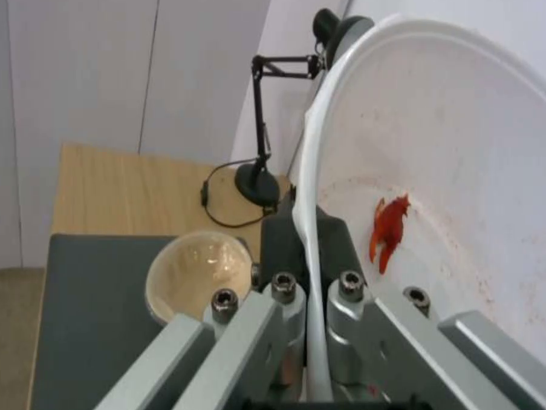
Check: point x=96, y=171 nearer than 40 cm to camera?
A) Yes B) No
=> B)
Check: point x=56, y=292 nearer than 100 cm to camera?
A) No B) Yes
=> B)
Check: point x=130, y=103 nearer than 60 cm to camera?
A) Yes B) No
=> B)
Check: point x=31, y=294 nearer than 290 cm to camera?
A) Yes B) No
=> A)
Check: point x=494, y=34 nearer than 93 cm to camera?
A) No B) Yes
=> B)
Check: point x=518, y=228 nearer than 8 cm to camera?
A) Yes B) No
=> B)
